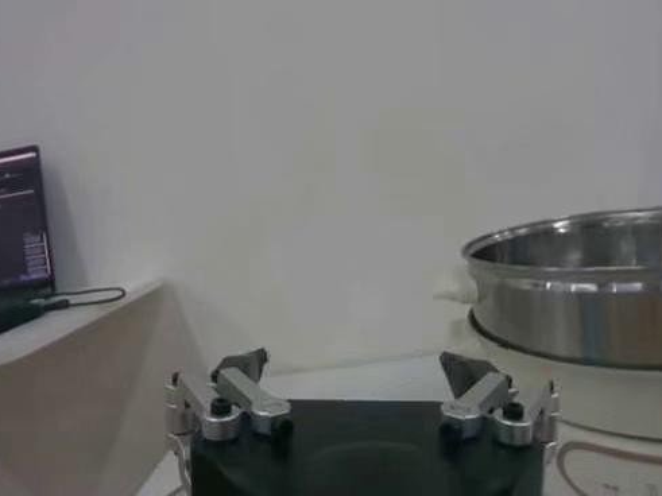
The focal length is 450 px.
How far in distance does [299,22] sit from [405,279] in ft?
1.503

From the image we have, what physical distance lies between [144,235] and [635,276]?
2.440 ft

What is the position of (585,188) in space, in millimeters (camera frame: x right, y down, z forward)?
(401, -94, 687)

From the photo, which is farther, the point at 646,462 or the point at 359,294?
the point at 359,294

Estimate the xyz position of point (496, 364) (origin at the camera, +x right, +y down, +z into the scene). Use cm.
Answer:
(15.6, 11.0, 41.3)

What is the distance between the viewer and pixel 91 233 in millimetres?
818

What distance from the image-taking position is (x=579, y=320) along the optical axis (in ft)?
1.075

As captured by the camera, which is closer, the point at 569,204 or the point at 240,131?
the point at 569,204

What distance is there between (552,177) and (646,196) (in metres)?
0.143

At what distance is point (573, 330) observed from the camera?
332mm

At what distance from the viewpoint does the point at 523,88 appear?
686mm

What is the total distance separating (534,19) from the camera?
0.673 meters

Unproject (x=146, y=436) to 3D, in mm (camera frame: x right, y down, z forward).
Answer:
(-353, 360, 847)

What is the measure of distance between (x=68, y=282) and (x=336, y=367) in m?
0.530

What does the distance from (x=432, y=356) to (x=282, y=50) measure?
562 mm

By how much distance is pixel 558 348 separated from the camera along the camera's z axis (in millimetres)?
344

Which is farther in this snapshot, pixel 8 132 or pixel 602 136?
pixel 8 132

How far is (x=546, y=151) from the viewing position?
27.23 inches

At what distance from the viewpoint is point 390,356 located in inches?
29.87

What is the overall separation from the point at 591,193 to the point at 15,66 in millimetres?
1015

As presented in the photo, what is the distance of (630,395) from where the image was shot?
1.049 ft

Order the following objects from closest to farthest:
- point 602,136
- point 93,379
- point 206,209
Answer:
1. point 602,136
2. point 206,209
3. point 93,379

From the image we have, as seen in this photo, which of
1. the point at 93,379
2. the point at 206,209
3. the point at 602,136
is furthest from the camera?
the point at 93,379
